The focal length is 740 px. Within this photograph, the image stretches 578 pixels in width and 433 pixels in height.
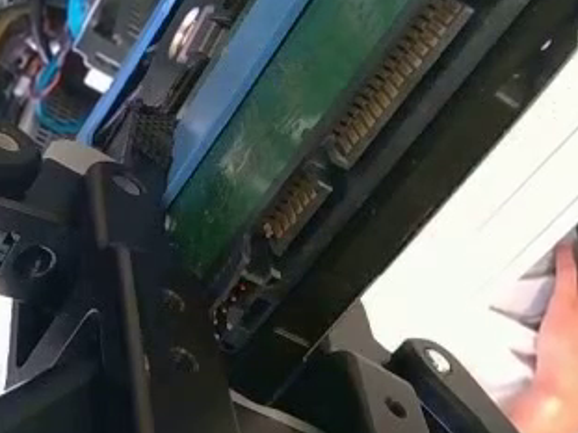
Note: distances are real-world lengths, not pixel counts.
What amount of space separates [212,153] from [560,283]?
2.338 ft

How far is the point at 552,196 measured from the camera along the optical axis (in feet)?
1.73

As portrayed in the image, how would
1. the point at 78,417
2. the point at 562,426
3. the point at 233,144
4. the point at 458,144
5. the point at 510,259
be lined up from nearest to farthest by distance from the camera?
the point at 78,417 < the point at 458,144 < the point at 233,144 < the point at 510,259 < the point at 562,426

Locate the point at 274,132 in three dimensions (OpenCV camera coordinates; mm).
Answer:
(-2, -12, 109)

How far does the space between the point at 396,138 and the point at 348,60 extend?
0.01 metres

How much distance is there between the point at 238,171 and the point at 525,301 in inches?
28.50

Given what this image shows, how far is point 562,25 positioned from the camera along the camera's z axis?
0.294 feet

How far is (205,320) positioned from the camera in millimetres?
91

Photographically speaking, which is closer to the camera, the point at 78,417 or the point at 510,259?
the point at 78,417

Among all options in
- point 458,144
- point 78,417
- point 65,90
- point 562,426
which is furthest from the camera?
point 562,426

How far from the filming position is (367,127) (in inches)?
3.87

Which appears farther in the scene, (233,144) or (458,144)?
(233,144)

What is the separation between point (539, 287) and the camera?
0.79 meters

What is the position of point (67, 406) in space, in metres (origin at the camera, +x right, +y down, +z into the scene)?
(-0.023, 0.020, 0.075)

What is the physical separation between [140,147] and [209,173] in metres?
0.02

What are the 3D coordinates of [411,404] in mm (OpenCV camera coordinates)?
(16, 25, 102)

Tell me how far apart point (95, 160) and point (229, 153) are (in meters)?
0.02

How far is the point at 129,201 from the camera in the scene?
109 millimetres

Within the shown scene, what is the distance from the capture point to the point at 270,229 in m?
0.10

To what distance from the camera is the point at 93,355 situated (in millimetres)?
84

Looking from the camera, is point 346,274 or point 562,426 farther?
point 562,426

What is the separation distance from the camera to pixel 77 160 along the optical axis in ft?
0.39
